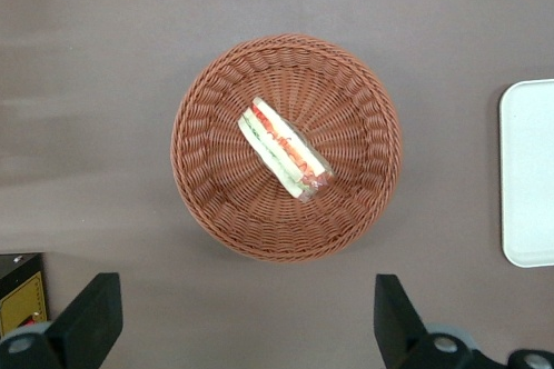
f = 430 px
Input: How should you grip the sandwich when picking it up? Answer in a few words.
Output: Gently, without squashing it
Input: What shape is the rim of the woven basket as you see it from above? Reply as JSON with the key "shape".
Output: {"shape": "round"}
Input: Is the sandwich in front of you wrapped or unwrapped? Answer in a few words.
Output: Wrapped in clear plastic
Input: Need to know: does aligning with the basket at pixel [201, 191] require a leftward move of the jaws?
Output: Yes
